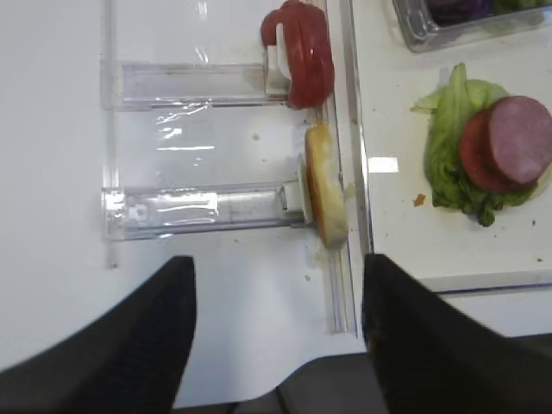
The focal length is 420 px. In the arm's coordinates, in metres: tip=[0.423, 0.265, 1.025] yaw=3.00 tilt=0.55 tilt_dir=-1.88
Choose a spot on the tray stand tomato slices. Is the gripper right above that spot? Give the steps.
Tray stand tomato slices: at (301, 52)
Spot straight below the gripper: (248, 268)
Gap right in the image ≈ 0.035 m
Gap up in the image ≈ 0.152 m
Image right, in the arm's axes = (cos(yaw), sin(yaw)) = (cos(3.00), sin(3.00)) = (-0.990, 0.141)
Image up, in the arm's axes = (-sin(yaw), cos(yaw)) = (-0.141, -0.990)
Move = gap right · image right + gap up · image up = 0.035 · (-0.990, 0.141) + 0.152 · (-0.141, -0.990) = (-0.056, -0.146) m
Goal = tip + move = (0.423, 0.265) + (-0.056, -0.146) = (0.367, 0.119) m
Length of the move = √((-0.056)² + (-0.146)²) = 0.156 m
Lined up (within 0.02 m)? 0.156 ≥ 0.02, so no
